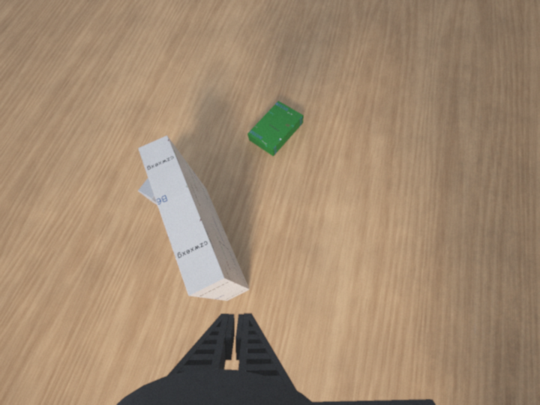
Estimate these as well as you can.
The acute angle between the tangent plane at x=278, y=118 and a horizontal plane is 0°.
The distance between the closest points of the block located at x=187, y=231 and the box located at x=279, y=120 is 9 centimetres.
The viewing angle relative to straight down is 22°.
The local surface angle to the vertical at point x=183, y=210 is 90°.
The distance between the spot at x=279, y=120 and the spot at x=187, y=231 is 22 centimetres.
